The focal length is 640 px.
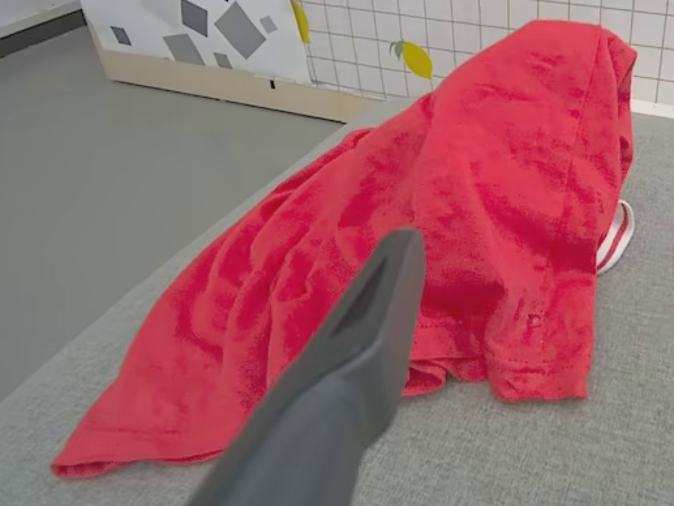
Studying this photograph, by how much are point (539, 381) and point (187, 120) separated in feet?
4.169

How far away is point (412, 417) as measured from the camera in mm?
261

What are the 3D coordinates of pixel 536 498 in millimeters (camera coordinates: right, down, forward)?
(69, 88, 222)

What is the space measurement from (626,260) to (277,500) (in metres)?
0.272

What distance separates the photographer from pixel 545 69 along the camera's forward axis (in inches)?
9.84

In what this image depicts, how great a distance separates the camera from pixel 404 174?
0.271 m

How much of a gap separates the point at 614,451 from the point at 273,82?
3.878 ft

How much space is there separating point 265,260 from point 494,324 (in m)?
0.134

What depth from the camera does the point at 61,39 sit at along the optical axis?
1963 mm

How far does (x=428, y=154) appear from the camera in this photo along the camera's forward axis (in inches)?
9.88

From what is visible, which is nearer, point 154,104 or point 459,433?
point 459,433

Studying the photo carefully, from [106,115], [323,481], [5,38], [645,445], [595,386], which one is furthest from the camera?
[5,38]

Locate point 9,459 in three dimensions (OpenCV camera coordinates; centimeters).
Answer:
(-13.4, 8.6, 31.9)

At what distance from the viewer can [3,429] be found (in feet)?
1.105

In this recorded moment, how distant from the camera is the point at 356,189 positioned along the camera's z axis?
0.970 ft

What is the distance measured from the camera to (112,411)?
30.4 centimetres

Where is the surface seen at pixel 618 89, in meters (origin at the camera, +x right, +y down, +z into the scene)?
(0.122, -0.073, 0.258)

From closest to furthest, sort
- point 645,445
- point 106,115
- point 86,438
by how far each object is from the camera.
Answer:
point 645,445 → point 86,438 → point 106,115

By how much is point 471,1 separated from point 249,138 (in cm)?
53.3

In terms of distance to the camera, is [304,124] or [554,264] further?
[304,124]

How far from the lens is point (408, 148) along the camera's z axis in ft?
0.881

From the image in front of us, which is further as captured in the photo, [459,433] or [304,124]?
[304,124]

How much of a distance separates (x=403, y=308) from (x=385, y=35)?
107.1cm
